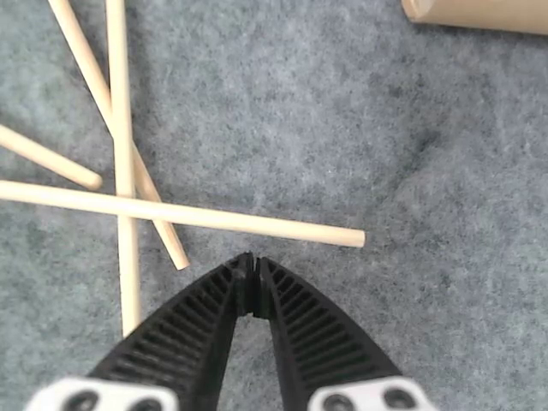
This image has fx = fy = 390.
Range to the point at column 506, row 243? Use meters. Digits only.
0.16

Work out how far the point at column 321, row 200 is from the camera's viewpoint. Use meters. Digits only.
0.15

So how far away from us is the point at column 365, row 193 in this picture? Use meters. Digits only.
0.15

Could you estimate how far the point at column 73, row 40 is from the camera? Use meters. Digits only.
0.13

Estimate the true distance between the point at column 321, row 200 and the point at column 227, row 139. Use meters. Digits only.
0.04

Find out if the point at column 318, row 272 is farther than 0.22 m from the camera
No.

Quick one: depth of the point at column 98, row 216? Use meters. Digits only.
0.13

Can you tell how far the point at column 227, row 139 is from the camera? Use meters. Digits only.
0.14

